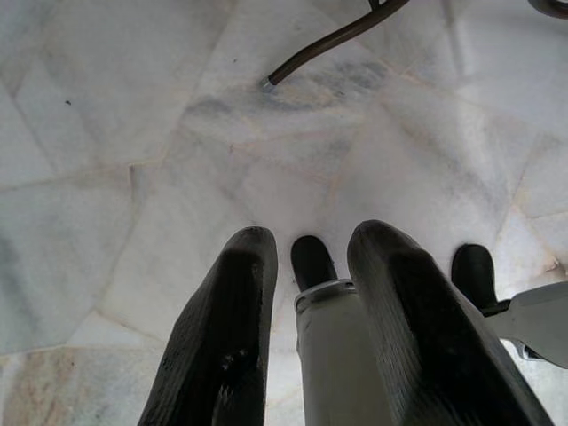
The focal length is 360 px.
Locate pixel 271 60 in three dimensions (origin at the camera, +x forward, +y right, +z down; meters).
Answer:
(0.704, -0.033, -0.300)

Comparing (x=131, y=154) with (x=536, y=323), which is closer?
(x=536, y=323)

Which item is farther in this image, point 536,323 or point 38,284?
point 38,284

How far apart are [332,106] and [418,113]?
16.4cm

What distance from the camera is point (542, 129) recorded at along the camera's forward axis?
0.680 metres

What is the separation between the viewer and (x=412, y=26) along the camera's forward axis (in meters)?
0.699

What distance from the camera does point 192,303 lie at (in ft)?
0.227

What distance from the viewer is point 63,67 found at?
734 mm

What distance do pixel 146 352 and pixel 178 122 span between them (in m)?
0.444

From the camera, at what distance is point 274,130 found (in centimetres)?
69.5

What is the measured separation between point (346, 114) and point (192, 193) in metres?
0.332

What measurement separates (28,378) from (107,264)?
25.7 cm

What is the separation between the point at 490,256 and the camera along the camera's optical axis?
26.00 inches

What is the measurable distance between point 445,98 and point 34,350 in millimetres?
921

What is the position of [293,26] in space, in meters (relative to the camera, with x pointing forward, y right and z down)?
(0.705, 0.010, -0.370)

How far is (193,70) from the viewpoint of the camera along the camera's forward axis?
2.330 ft

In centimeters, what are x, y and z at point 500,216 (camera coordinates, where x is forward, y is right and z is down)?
(67.0, 39.4, 0.3)

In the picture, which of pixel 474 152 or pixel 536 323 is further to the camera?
pixel 474 152

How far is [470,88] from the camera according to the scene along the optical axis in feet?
2.261

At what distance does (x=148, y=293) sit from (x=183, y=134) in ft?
1.024

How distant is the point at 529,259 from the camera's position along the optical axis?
0.662m
